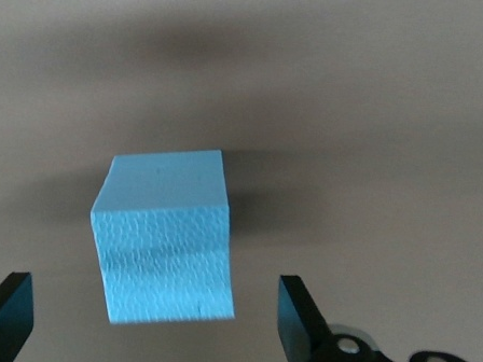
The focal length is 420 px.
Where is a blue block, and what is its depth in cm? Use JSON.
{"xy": [160, 212], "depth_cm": 17.1}
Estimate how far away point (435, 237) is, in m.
0.250
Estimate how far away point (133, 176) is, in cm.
20.9
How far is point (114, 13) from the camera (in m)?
0.211
